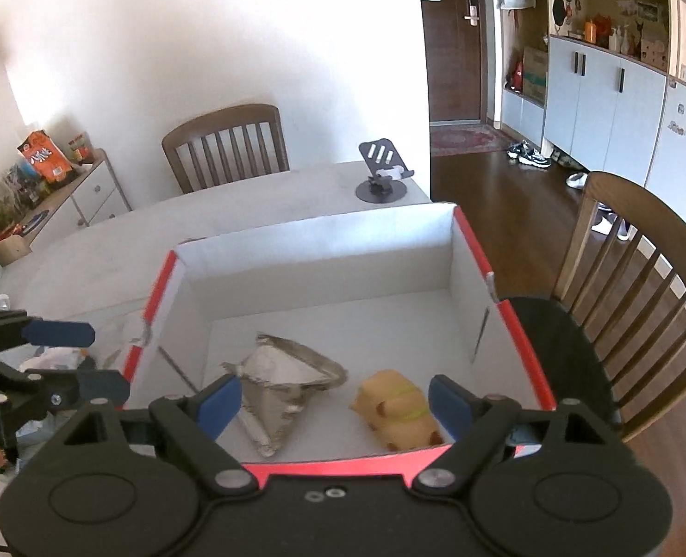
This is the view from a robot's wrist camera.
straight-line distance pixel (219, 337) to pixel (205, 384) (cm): 6.1
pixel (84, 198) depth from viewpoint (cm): 96.3
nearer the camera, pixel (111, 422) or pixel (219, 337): pixel (111, 422)
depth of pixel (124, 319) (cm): 41.0
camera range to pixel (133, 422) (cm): 6.8
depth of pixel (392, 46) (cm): 103.3
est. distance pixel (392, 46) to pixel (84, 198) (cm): 122.9
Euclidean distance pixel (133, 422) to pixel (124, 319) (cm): 42.6
